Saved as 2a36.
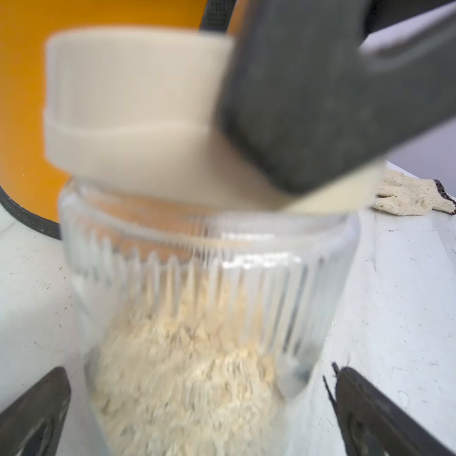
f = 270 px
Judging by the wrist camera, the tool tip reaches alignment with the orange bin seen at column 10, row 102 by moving up.
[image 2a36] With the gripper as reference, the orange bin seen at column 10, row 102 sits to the left.
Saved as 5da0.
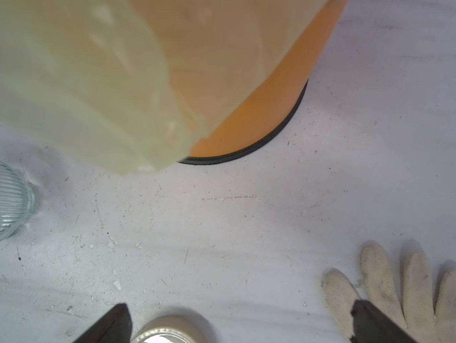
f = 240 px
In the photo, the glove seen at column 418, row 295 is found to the right of the gripper.
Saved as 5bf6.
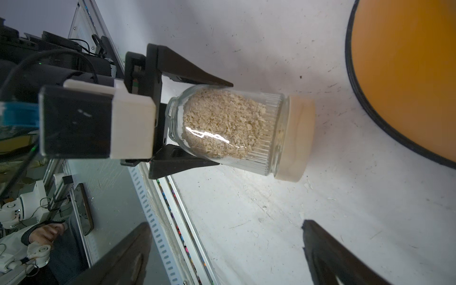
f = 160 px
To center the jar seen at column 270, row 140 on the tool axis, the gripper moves 0.04 meters right and 0.03 meters up.
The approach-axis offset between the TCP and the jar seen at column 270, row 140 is 0.06 meters.
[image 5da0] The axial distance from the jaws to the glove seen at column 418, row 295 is 0.09 meters.
